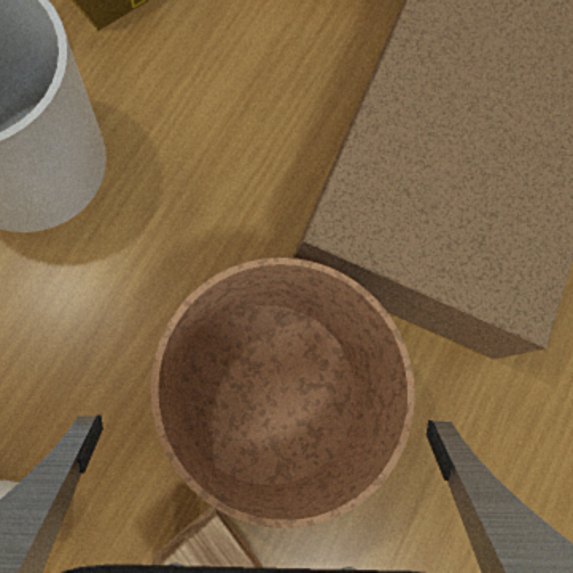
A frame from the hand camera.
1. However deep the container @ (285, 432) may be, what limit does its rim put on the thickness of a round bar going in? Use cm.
9.7
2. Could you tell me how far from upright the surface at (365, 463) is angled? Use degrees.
7
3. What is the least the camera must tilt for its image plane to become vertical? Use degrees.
74
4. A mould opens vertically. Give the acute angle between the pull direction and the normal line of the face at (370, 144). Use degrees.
0
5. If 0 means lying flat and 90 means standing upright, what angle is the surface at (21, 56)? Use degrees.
90
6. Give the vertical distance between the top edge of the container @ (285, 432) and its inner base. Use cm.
5.4
